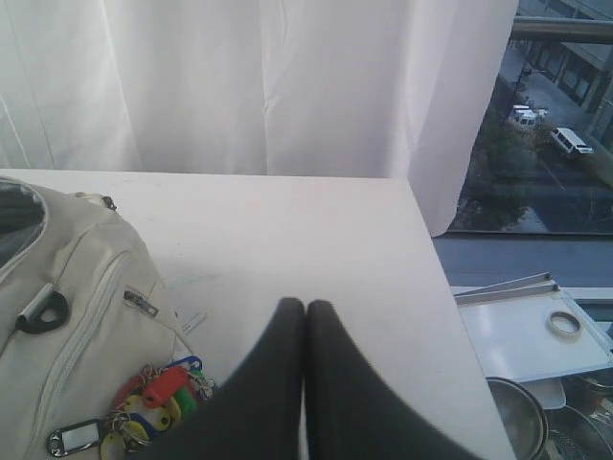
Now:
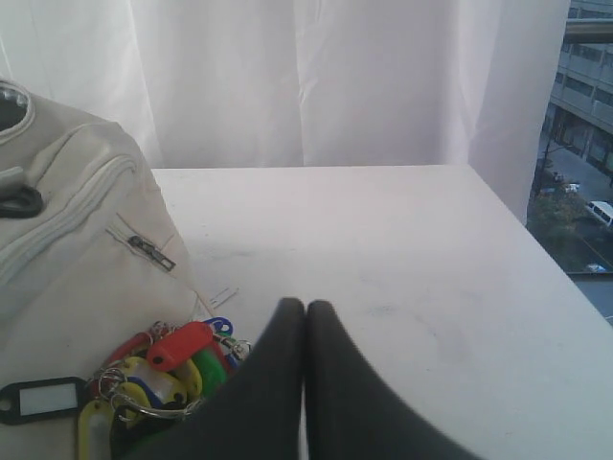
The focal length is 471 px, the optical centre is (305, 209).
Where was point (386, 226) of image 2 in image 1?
[330, 251]
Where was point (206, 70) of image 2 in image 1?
[179, 82]
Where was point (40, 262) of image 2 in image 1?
[76, 369]
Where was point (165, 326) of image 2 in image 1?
[153, 368]
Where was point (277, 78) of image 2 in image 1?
[244, 92]
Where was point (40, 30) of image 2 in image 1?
[18, 36]
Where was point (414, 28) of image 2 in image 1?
[370, 57]
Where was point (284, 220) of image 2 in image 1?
[247, 241]
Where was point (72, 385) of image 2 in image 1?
[94, 425]
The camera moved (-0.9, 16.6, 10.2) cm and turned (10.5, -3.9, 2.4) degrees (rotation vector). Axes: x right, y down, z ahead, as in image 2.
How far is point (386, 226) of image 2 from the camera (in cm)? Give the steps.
Same point in image 1: (330, 251)
Lens distortion: small
Corrected for the turn = (330, 251) rotated by (-10.5, 3.9, -2.4) degrees = (367, 339)
Shift in y = 339 - 226 = 113 px
Pixels from centre = 339 - 209 = 130 px
Depth = (focal length × move down - pixels from centre × move ahead) / shift = (471 × 16.6 - 130 × 10.2) / 113 = (7818.6 - 1326) / 113 = 6492.6 / 113 = 57.5 cm
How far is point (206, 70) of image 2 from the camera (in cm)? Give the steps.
Same point in image 1: (179, 82)
Lens distortion: small
Corrected for the turn = (179, 82) rotated by (-10.5, 3.9, -2.4) degrees = (213, 177)
Shift in y = 177 - 70 = 107 px
Pixels from centre = 177 - 209 = -32 px
Depth = (focal length × move down - pixels from centre × move ahead) / shift = (471 × 16.6 - (-32) × 10.2) / 107 = (7818.6 - (-326.4)) / 107 = 8145 / 107 = 76.1 cm
